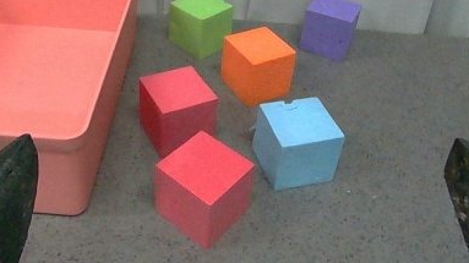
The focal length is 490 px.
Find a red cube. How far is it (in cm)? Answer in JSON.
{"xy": [202, 179], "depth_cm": 38.8}
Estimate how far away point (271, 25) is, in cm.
73.2
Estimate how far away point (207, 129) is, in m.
0.493
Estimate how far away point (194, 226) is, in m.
0.398
